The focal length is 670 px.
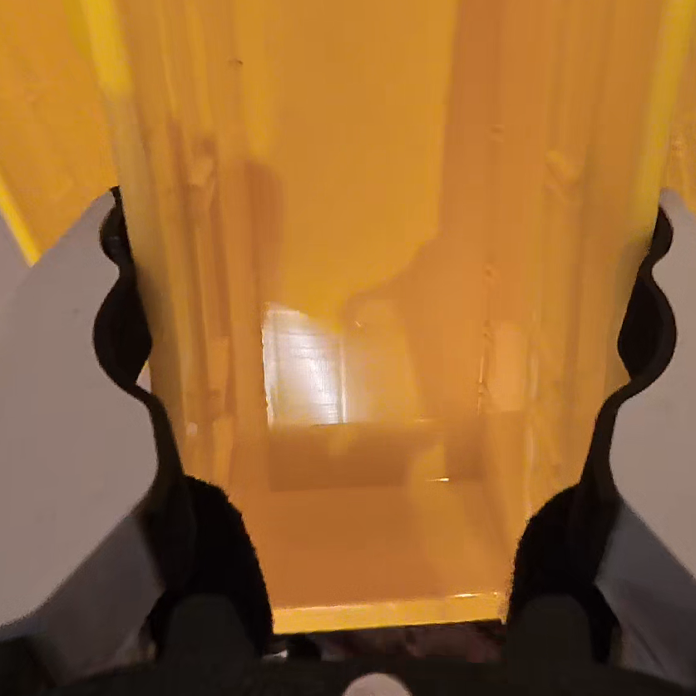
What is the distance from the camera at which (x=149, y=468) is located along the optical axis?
7.7cm

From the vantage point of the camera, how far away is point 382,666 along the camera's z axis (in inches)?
2.24

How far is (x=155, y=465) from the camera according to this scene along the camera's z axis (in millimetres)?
78

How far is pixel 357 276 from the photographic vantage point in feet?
0.749

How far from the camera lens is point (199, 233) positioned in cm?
15.4

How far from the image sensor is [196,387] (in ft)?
0.535

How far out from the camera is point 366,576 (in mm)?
229

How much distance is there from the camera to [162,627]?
0.095 m
